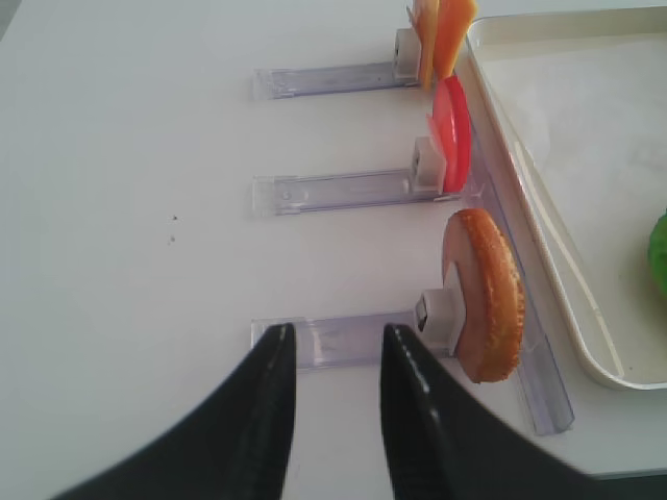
### Tell me how far into the scene the surface at (420,134) sits, measured from the camera. Use centimeters. Return JSON.
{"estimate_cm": 42.4}

### Guess how far the surface at (493,127) is from the lens. Use centimeters. Return JSON.
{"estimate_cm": 41.2}

### Tell me the distance from the camera to the surface at (353,57). Use centimeters. Return JSON.
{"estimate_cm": 48.2}

### The surface at (55,477): less than 10 centimetres from camera? Return JSON.
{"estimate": false}

### Give me the depth of the surface at (520,315). Use centimeters. Return JSON.
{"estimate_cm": 22.9}

### Estimate how far from the lens the surface at (644,47) is. Use centimeters. Return JSON.
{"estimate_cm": 46.7}

### What depth does the camera see the surface at (84,81) at (centimeters)? Return JSON.
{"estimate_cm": 46.3}

